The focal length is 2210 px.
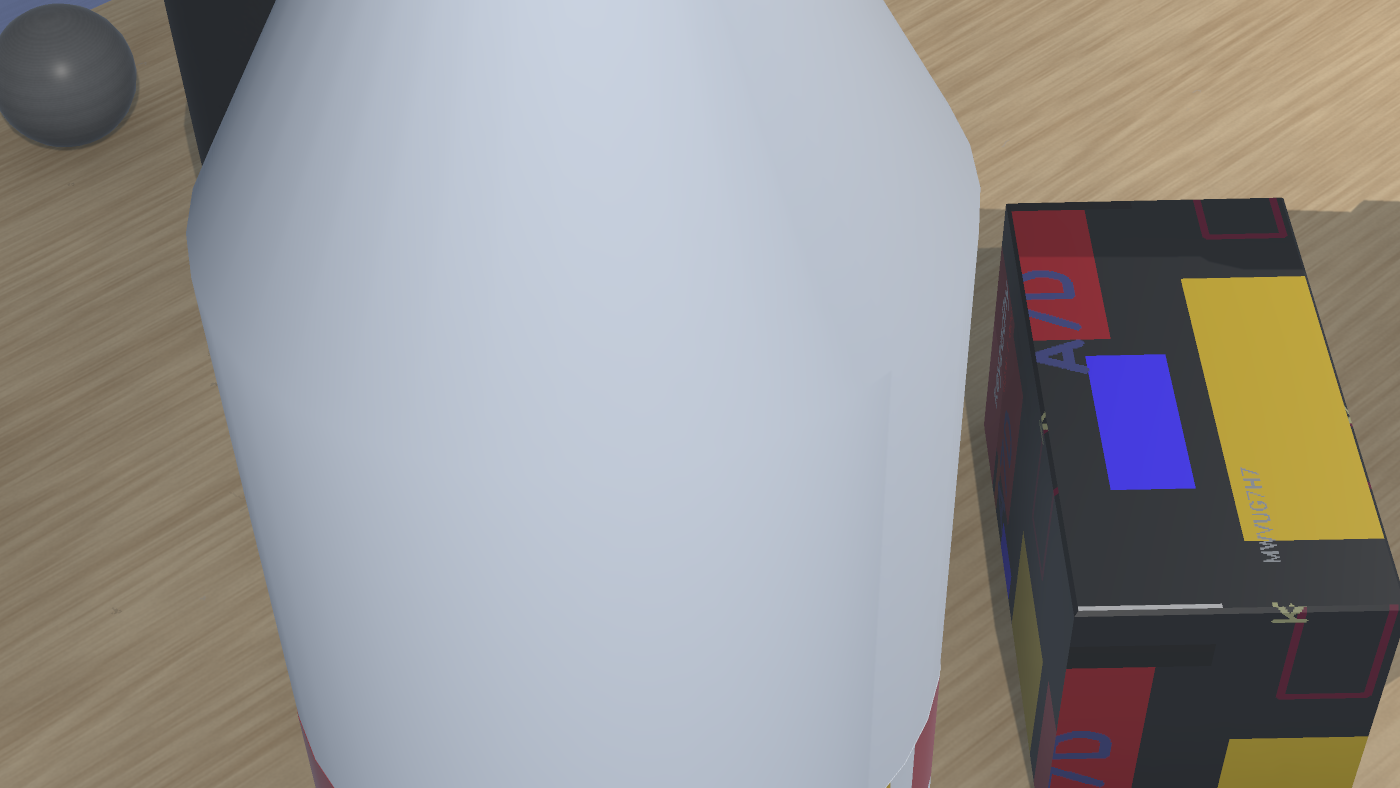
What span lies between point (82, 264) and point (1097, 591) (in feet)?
1.01

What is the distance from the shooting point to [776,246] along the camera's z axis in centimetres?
21.5

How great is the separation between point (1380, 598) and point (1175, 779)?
62mm

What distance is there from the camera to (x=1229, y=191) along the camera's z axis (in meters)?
0.60

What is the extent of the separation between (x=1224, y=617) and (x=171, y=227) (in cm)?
32.1

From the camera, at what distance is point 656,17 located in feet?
0.67

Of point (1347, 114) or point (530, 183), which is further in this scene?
point (1347, 114)

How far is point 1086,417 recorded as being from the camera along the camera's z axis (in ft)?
1.46

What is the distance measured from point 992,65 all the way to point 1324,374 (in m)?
0.22

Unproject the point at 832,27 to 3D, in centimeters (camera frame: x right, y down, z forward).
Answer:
(1.3, -3.6, 21.8)

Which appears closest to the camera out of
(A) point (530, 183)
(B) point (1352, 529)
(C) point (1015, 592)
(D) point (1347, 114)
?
(A) point (530, 183)

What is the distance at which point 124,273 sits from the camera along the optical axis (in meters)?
0.59

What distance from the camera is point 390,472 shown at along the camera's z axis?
0.725 ft

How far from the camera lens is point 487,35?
20.4cm

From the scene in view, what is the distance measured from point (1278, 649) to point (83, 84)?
359 millimetres

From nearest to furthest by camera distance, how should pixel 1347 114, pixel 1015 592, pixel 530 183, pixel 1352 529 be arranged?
pixel 530 183 < pixel 1352 529 < pixel 1015 592 < pixel 1347 114

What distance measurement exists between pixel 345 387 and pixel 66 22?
1.383ft

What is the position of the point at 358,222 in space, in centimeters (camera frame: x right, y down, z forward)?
(-3.3, -1.7, 21.4)

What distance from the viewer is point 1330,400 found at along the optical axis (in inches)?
17.55

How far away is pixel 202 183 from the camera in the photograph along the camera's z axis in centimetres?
24.2

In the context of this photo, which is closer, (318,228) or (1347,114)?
(318,228)

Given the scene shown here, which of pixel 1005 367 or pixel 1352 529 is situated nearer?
pixel 1352 529

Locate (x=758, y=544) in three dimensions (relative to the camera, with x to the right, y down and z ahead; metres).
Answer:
(0.006, 0.016, 0.229)
